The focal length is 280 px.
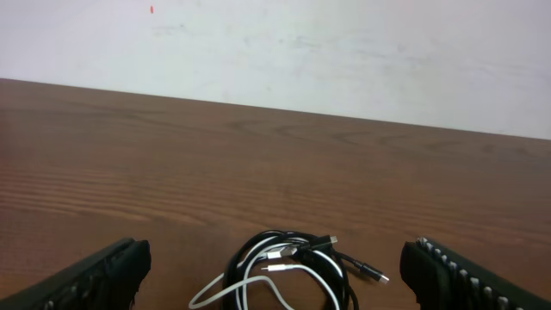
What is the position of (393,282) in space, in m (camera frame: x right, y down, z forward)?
(0.119, 0.129, 0.284)

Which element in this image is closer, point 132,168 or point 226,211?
point 226,211

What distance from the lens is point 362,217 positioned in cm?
35.7

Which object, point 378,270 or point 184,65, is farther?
point 184,65

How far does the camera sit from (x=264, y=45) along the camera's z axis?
526mm

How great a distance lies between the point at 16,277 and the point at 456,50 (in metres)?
0.732

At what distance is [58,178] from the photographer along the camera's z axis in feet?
1.104

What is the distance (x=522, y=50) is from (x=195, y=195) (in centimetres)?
69.0

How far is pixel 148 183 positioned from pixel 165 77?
27.9 cm

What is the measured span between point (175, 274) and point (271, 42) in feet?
1.400

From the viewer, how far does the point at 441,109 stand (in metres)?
0.621

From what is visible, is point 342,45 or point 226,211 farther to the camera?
point 342,45

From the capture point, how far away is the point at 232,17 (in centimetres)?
49.8

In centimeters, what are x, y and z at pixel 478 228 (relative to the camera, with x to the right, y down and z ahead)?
(26.9, 9.8, 37.0)

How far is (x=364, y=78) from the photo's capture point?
572 mm

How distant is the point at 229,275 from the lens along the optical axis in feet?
0.785

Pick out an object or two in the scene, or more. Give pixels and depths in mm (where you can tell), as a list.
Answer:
- white wall (345,52): 541 mm
- cables (288,263)

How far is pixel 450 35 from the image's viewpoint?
1.765ft
